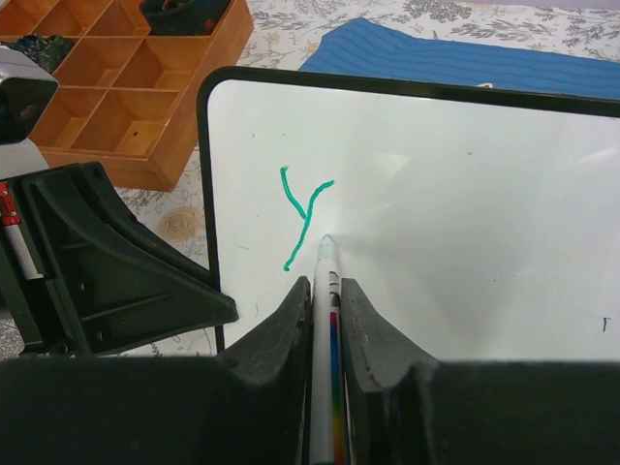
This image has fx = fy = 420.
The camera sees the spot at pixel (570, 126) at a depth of 139 mm.
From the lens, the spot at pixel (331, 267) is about 166 mm away.
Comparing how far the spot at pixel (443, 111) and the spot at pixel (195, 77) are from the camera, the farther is the spot at pixel (195, 77).
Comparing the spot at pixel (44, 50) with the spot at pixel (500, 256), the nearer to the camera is the spot at pixel (500, 256).
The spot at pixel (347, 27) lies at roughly 457 mm from the camera.
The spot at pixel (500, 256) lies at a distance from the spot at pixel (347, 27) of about 375 mm.
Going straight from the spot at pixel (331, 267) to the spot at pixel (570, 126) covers 99 mm.
